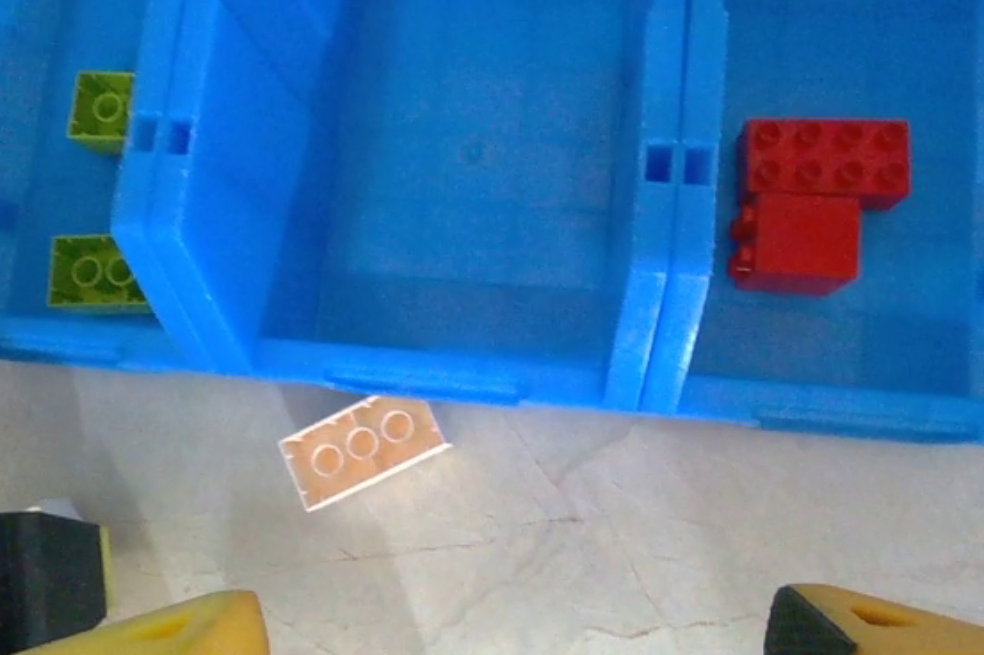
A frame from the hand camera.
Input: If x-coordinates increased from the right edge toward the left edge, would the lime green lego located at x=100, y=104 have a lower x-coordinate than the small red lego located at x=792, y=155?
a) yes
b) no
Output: b
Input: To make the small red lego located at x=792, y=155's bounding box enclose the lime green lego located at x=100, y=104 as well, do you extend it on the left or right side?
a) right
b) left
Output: b
